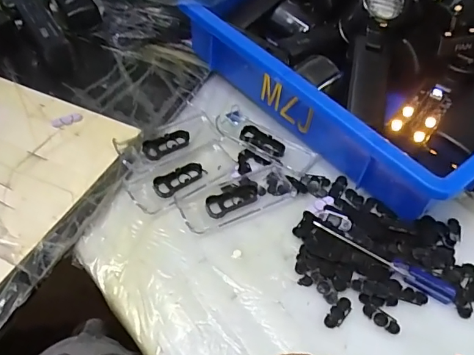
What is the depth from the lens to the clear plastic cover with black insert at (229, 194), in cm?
40.1
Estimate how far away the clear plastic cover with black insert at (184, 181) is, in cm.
41.6
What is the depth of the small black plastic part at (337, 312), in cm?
33.7
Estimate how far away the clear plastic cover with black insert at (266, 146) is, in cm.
44.6
